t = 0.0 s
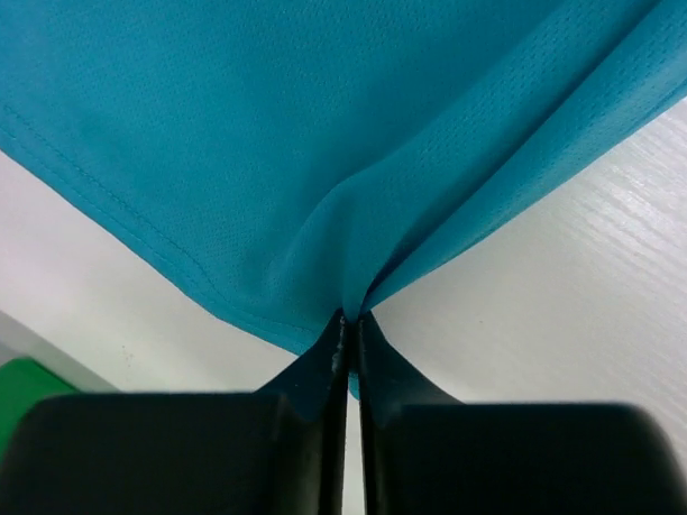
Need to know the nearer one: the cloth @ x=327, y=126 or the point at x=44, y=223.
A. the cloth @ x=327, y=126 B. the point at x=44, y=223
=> A
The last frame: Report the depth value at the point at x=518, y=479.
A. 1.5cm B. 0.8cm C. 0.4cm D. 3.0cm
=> D
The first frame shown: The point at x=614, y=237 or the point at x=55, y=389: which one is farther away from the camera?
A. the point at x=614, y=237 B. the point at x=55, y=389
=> B
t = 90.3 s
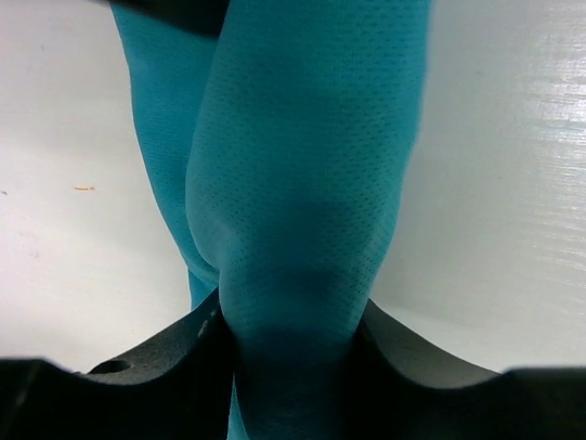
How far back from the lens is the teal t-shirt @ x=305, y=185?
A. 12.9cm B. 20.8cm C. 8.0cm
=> C
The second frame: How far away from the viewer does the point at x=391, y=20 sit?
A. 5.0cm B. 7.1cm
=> B
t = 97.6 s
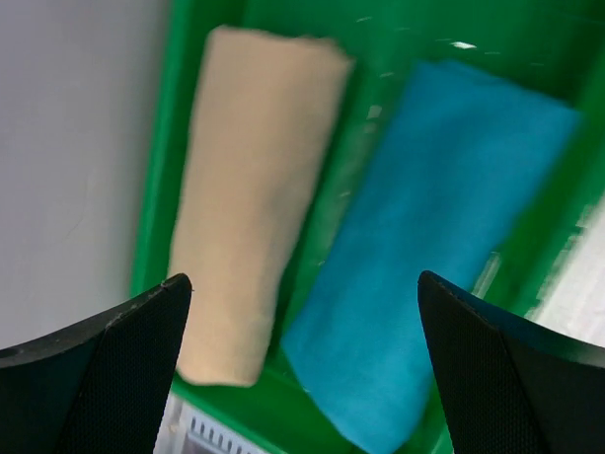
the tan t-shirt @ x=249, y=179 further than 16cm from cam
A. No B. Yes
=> B
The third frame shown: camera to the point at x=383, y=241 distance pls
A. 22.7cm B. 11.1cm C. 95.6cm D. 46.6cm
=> A
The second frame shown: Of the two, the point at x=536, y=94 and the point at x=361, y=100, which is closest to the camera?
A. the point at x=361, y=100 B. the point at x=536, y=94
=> A
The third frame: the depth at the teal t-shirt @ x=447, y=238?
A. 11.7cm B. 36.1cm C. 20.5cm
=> C
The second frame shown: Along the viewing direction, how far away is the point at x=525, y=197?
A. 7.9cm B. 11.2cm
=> B
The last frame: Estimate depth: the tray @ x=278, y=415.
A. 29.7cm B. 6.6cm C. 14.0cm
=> A
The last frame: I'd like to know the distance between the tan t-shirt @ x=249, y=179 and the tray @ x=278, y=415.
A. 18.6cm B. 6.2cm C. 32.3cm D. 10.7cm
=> A
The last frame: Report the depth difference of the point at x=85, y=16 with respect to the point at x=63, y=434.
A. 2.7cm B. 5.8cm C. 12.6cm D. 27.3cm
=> C
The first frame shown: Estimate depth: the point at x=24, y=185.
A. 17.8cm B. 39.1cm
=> A
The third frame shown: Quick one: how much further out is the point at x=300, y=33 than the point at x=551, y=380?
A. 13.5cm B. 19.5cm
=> B
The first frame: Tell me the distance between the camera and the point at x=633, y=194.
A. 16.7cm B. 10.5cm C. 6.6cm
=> B
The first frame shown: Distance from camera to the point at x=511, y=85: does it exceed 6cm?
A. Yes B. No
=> A
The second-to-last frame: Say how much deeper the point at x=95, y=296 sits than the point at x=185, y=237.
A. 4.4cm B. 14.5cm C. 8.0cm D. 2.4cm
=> C
